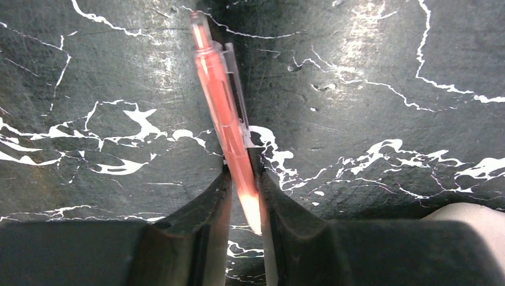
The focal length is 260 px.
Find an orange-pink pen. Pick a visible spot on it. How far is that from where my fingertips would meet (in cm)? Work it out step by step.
Where the fingertips would meet: pixel (243, 176), depth ~ 14.9 cm
Orange-pink pen: pixel (209, 59), depth ~ 9.5 cm
Forward = object depth - fingertip depth = 9.5 - 14.9 = -5.4 cm
Right of the fingertips ~ -1.2 cm
Down from the fingertips ~ -4.9 cm
Total distance = sqrt(forward**2 + right**2 + down**2) = sqrt((-5.4)**2 + (-1.2)**2 + (-4.9)**2) = 7.4 cm
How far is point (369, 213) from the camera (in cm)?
18.0
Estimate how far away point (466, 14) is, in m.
0.090
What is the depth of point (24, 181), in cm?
14.8
